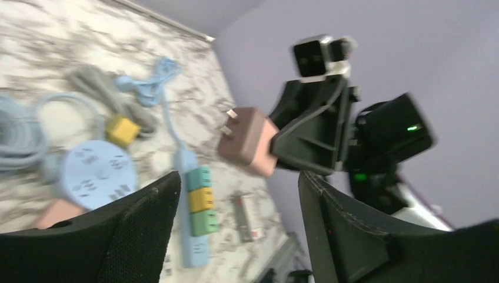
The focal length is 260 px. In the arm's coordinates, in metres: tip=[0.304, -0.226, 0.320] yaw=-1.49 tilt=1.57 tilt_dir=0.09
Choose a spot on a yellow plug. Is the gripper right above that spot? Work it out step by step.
Yellow plug: pixel (122, 130)
Going straight down, the gripper lands at: (24, 265)
Offset right in the image ≈ 0.026 m
Offset up in the image ≈ 0.210 m
Image right, in the arm's axes = (cos(yaw), sin(yaw)) = (cos(-1.49), sin(-1.49)) = (0.081, -0.997)
Image up, in the arm's axes = (-sin(yaw), cos(yaw)) = (0.997, 0.081)
Move = offset right × image right + offset up × image up = 0.026 × (0.081, -0.997) + 0.210 × (0.997, 0.081) = (0.211, -0.009) m
Target = tip + move = (0.304, -0.226) + (0.211, -0.009) = (0.515, -0.235) m
Length of the move = √(0.211² + (-0.009)²) = 0.211 m
Lined up (within 0.02 m)? 0.211 ≥ 0.02, so no
